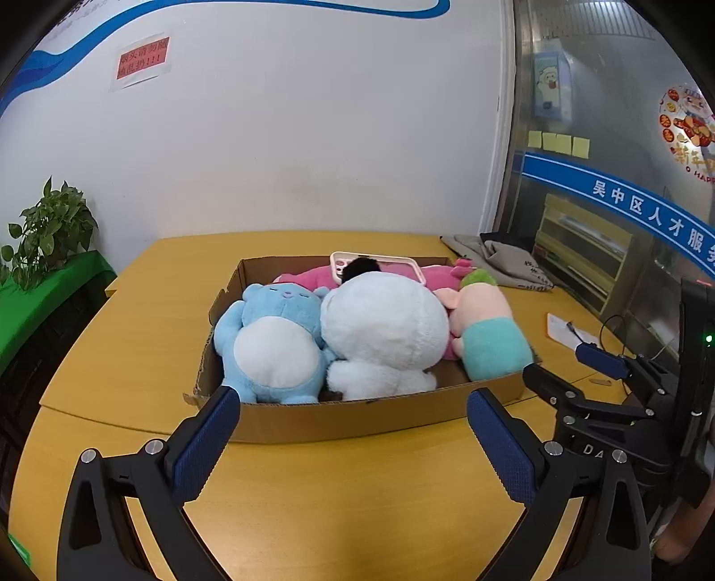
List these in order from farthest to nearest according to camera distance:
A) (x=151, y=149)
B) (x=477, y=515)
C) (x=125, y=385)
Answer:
(x=151, y=149) > (x=125, y=385) > (x=477, y=515)

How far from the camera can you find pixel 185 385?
1.028 feet

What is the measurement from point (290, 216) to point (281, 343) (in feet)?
2.183

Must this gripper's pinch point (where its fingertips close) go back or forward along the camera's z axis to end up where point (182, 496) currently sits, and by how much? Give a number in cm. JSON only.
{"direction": "back", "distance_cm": 7.4}

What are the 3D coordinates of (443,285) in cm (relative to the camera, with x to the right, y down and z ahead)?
(12.9, -3.3, 39.0)

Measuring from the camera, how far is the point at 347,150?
74.8 cm

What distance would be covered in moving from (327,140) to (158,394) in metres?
0.780

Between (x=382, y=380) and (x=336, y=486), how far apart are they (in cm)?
12.2

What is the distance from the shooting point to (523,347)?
294 millimetres

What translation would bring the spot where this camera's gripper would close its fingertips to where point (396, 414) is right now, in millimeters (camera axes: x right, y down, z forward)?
(44, 76, 141)

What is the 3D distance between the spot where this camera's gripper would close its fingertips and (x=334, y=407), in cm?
12.6

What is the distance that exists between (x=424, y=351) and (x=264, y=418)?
0.174m

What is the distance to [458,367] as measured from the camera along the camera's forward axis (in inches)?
14.91

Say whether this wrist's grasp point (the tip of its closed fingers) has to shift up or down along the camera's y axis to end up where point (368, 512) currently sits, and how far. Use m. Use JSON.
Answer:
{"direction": "down", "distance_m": 0.161}

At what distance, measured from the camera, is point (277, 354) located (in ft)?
0.872

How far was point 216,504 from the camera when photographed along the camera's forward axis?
0.197m

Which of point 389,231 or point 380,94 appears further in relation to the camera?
point 389,231

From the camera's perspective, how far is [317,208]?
838 mm

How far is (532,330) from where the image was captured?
489 mm

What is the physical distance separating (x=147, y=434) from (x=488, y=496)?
15.65 inches

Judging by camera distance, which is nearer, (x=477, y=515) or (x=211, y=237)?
(x=477, y=515)

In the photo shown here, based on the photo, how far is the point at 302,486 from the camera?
0.759 feet

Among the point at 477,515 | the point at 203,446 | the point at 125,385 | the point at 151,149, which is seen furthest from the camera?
the point at 151,149

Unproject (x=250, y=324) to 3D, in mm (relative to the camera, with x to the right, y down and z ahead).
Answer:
(-113, 18, 285)

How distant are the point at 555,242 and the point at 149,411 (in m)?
1.100

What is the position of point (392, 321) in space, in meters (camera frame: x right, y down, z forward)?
(0.038, 0.013, 0.276)

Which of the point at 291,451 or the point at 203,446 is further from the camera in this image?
the point at 291,451
